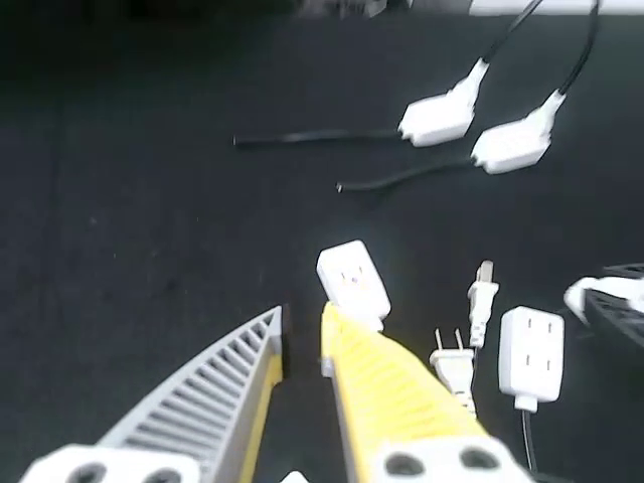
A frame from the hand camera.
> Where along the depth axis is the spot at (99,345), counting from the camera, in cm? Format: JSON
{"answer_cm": 24.8}
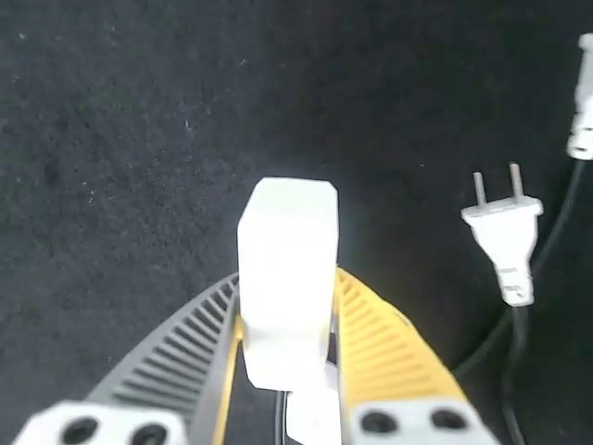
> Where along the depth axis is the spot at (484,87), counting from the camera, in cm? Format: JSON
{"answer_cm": 14.3}
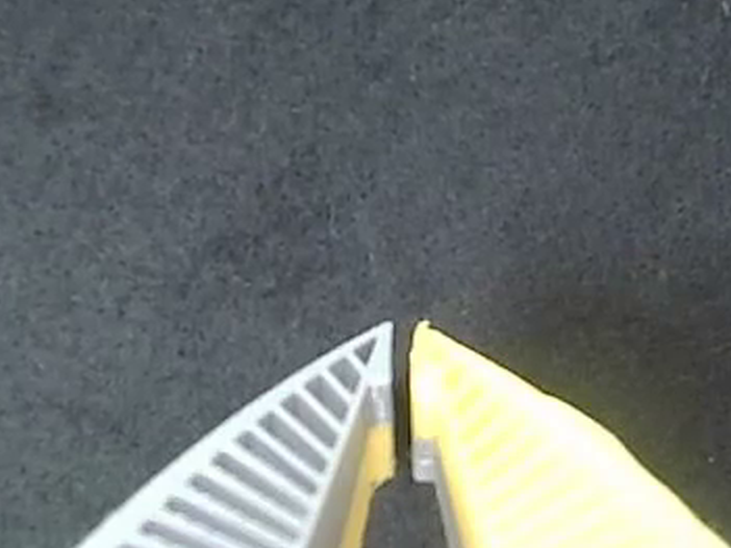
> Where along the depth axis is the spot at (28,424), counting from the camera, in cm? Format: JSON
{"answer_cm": 16.3}
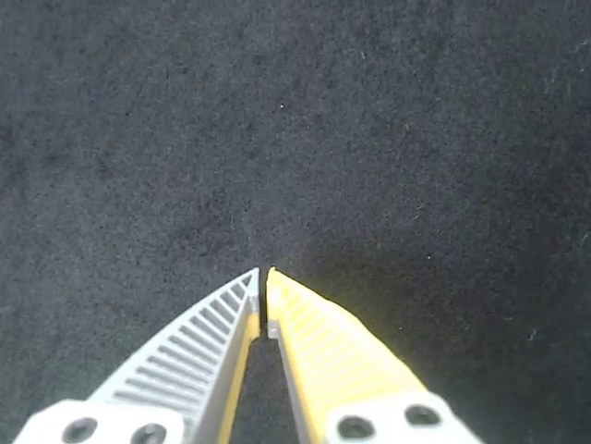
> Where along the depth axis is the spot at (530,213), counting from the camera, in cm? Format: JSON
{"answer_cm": 15.0}
